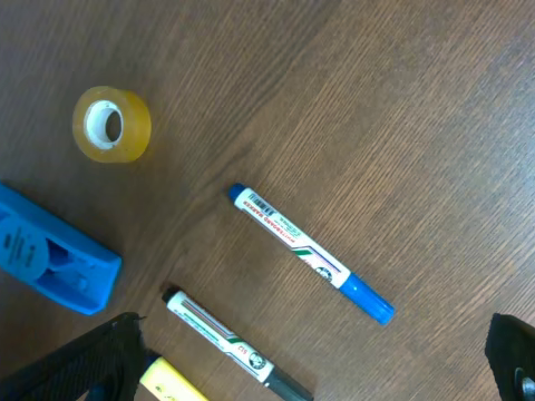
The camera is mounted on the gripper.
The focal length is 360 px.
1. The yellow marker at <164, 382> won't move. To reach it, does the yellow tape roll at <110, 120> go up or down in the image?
down
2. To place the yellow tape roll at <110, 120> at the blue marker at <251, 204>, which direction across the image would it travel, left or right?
right
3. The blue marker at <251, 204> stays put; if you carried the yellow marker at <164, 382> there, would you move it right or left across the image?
right
